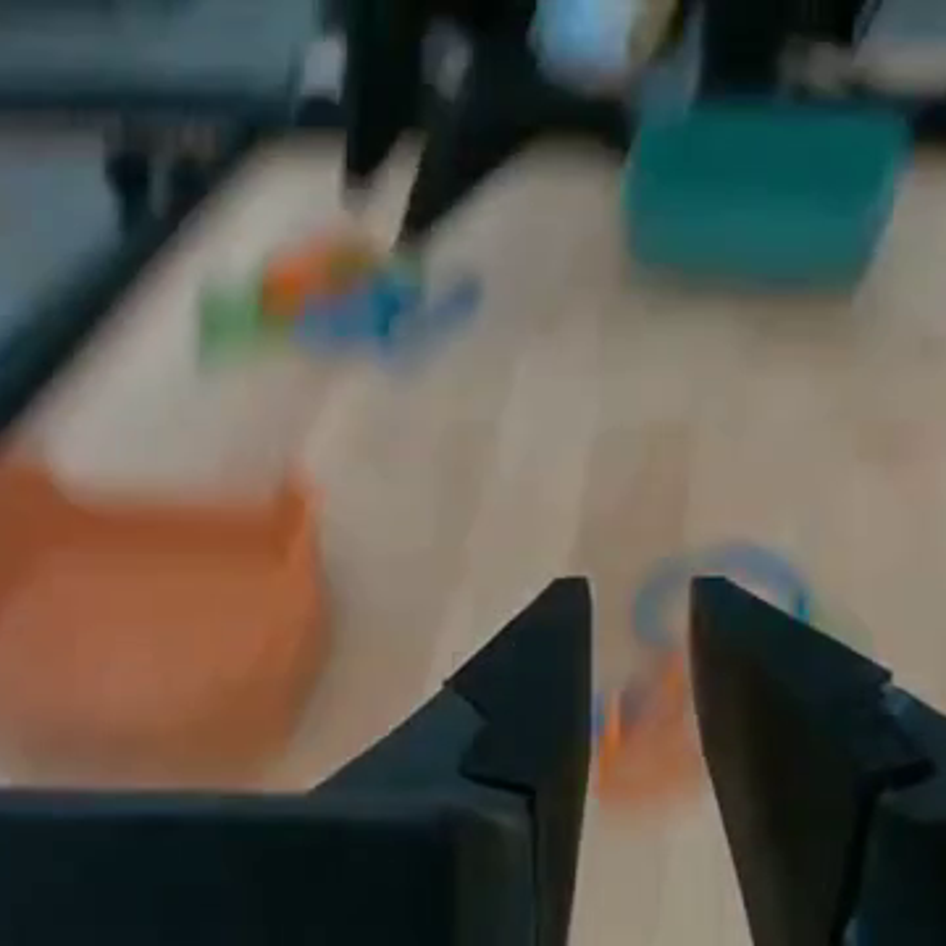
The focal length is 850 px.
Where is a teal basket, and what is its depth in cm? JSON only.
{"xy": [763, 227], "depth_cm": 45.3}
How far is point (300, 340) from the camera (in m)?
0.475
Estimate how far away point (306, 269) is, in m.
0.507
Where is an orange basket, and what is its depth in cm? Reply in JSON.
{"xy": [103, 621], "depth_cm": 34.3}
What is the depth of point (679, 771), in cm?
28.9
